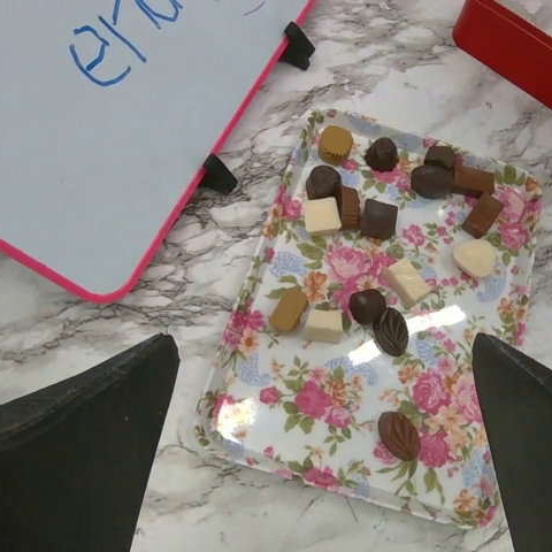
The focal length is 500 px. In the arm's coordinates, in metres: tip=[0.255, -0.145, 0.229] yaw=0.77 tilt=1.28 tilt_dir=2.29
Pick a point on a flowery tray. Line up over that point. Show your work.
Flowery tray: at (297, 397)
Going straight down, the gripper lands at: (287, 431)
Offset right in the picture ≈ 0.005 m
Offset up in the picture ≈ 0.023 m
Picture right, in the arm's axes = (cos(yaw), sin(yaw)) = (cos(0.77), sin(0.77)) = (0.718, 0.696)
Picture up, in the arm's axes = (-sin(yaw), cos(yaw)) = (-0.696, 0.718)
Move = offset right · picture right + offset up · picture up = 0.005 · (0.718, 0.696) + 0.023 · (-0.696, 0.718) = (-0.012, 0.020) m
New position = tip + move = (0.255, -0.145) + (-0.012, 0.020) = (0.243, -0.125) m
Distance to move = √((-0.012)² + 0.020²) = 0.023 m
Already lined up (within 0.02 m)? 0.023 ≥ 0.02, so no
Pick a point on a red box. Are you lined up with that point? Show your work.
Red box: at (503, 40)
Going straight down, the gripper lands at: (287, 431)
Offset right in the picture ≈ 0.185 m
Offset up in the picture ≈ 0.350 m
Picture right, in the arm's axes = (cos(yaw), sin(yaw)) = (cos(0.77), sin(0.77)) = (0.718, 0.696)
Picture up, in the arm's axes = (-sin(yaw), cos(yaw)) = (-0.696, 0.718)
Move = offset right · picture right + offset up · picture up = 0.185 · (0.718, 0.696) + 0.350 · (-0.696, 0.718) = (-0.111, 0.380) m
New position = tip + move = (0.255, -0.145) + (-0.111, 0.380) = (0.144, 0.235) m
Distance to move = √((-0.111)² + 0.380²) = 0.396 m
Lined up (within 0.02 m)? 0.396 ≥ 0.02, so no
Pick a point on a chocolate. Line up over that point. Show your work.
Chocolate: at (391, 336)
Going straight down, the gripper lands at: (287, 431)
Offset right in the picture ≈ 0.072 m
Offset up in the picture ≈ 0.065 m
Picture right, in the arm's axes = (cos(yaw), sin(yaw)) = (cos(0.77), sin(0.77)) = (0.718, 0.696)
Picture up, in the arm's axes = (-sin(yaw), cos(yaw)) = (-0.696, 0.718)
Move = offset right · picture right + offset up · picture up = 0.072 · (0.718, 0.696) + 0.065 · (-0.696, 0.718) = (0.006, 0.097) m
New position = tip + move = (0.255, -0.145) + (0.006, 0.097) = (0.261, -0.048) m
Distance to move = √(0.006² + 0.097²) = 0.097 m
Already lined up (within 0.02 m)? 0.097 ≥ 0.02, so no
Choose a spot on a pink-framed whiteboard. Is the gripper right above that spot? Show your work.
Pink-framed whiteboard: at (50, 109)
Going straight down, the gripper lands at: (287, 431)
Offset right in the picture ≈ -0.153 m
Offset up in the picture ≈ 0.169 m
Picture right, in the arm's axes = (cos(yaw), sin(yaw)) = (cos(0.77), sin(0.77)) = (0.718, 0.696)
Picture up, in the arm's axes = (-sin(yaw), cos(yaw)) = (-0.696, 0.718)
Move = offset right · picture right + offset up · picture up = -0.153 · (0.718, 0.696) + 0.169 · (-0.696, 0.718) = (-0.227, 0.015) m
New position = tip + move = (0.255, -0.145) + (-0.227, 0.015) = (0.028, -0.130) m
Distance to move = √((-0.227)² + 0.015²) = 0.227 m
Lined up (within 0.02 m)? 0.227 ≥ 0.02, so no
